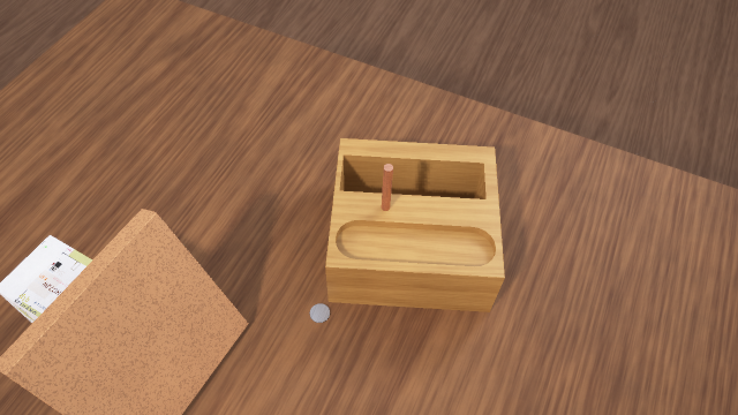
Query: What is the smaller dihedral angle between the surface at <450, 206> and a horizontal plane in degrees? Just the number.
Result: 0
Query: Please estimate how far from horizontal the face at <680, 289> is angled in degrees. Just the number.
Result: 0
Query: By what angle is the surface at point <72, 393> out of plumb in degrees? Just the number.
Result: 24
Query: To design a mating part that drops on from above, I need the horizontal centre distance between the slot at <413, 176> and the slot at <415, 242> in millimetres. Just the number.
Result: 78
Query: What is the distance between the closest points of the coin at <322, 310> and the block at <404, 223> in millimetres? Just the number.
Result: 5
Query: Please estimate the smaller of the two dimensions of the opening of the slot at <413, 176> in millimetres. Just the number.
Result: 46
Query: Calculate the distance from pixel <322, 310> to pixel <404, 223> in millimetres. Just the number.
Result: 123
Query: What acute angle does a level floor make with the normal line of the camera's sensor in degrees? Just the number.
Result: 56
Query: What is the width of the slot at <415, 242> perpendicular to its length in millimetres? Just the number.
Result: 43
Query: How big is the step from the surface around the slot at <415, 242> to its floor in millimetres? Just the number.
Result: 10
